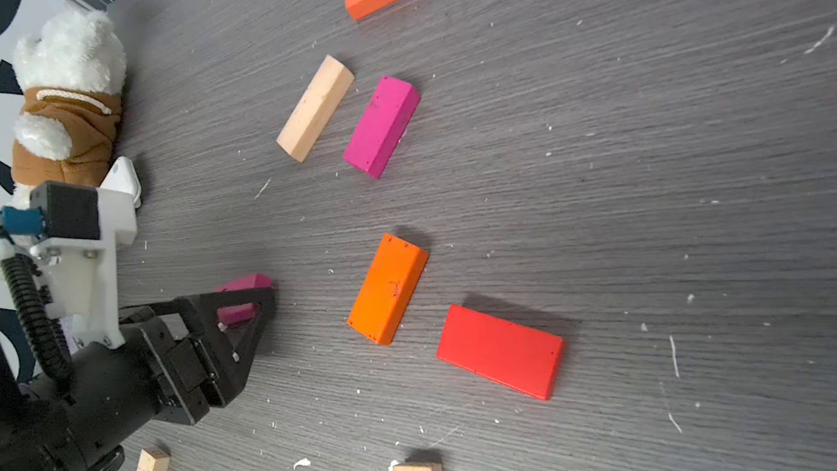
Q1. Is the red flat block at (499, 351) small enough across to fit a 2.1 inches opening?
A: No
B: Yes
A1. B

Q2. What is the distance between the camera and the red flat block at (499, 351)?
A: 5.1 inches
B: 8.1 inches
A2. B

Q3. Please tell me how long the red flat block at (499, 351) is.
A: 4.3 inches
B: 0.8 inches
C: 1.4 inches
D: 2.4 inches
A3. D

